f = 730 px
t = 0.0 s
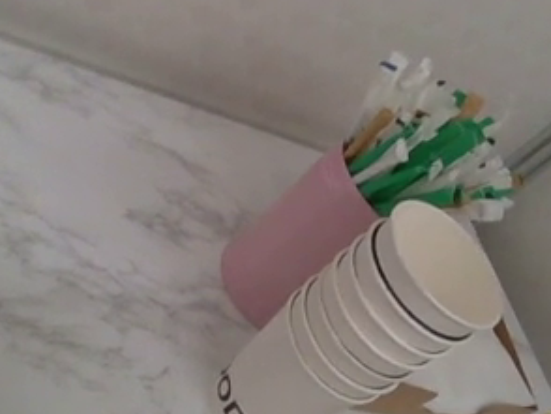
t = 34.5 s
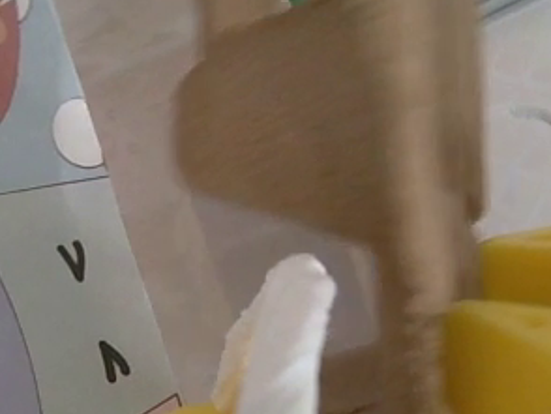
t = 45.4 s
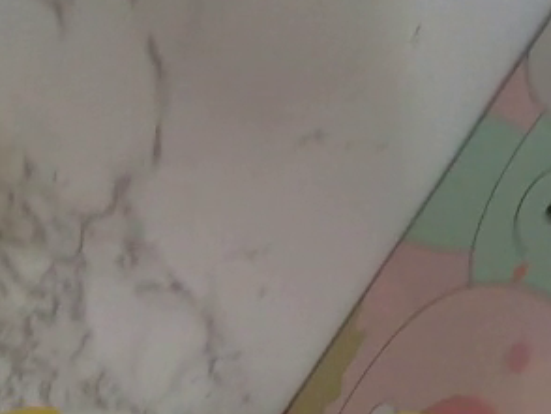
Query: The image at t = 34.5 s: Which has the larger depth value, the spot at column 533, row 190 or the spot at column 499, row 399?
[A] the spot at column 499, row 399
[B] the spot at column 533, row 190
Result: [B] the spot at column 533, row 190
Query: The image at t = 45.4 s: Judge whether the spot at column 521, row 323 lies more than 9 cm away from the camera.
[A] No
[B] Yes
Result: [B] Yes
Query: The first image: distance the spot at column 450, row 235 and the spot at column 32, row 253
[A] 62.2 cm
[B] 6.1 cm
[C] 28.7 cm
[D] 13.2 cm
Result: [C] 28.7 cm
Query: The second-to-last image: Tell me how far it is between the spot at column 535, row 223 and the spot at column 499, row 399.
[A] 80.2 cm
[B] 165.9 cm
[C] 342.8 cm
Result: [A] 80.2 cm
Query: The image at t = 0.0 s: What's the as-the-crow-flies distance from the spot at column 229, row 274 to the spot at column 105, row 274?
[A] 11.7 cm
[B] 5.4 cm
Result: [A] 11.7 cm
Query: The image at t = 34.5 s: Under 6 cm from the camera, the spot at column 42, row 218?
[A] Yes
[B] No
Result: [B] No
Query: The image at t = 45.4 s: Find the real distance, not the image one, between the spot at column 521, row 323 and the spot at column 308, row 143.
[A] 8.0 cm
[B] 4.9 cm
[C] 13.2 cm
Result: [B] 4.9 cm
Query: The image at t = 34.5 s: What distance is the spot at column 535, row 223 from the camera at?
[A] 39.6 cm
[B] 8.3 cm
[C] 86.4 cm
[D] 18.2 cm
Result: [C] 86.4 cm
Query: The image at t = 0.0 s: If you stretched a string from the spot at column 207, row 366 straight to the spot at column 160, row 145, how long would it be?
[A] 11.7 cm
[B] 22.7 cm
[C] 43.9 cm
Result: [B] 22.7 cm
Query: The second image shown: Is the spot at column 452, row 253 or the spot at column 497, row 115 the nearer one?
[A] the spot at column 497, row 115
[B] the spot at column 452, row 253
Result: [B] the spot at column 452, row 253
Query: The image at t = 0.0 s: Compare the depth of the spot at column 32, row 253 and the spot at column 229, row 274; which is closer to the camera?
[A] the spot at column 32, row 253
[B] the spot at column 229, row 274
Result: [A] the spot at column 32, row 253
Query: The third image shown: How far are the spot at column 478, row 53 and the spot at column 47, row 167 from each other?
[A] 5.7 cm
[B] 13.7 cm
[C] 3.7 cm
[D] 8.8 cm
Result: [D] 8.8 cm
